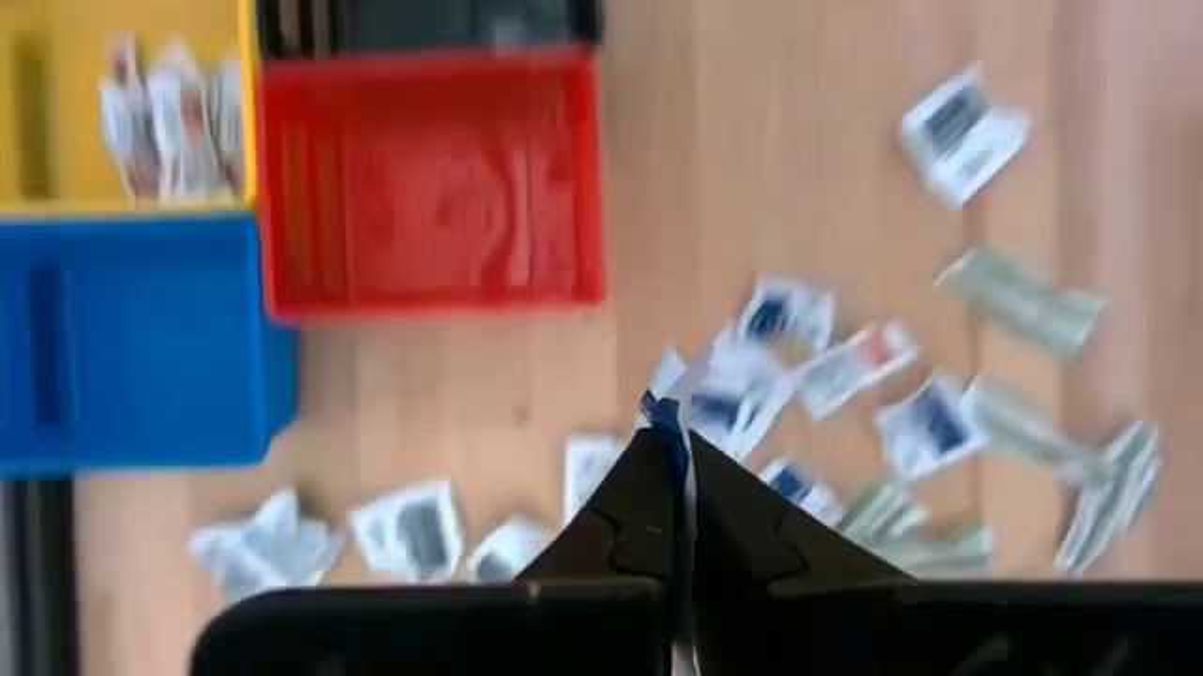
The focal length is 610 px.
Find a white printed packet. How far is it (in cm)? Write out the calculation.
Position in the image: (963, 138)
Endpoints: (924, 97), (996, 172)
Apparent size = sqrt((996 - 924)^2 + (172 - 97)^2) = 104 px
Real size: about 5.3 cm
Distance from the camera = focal length * real size / apparent size = 610 * 5.3 / 104 = 31.1 cm
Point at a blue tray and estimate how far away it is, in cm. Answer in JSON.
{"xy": [147, 359], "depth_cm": 32.3}
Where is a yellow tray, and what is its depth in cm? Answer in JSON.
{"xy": [61, 179], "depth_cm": 31.8}
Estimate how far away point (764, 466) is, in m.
0.317
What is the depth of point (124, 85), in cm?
31.2
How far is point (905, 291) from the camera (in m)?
0.314
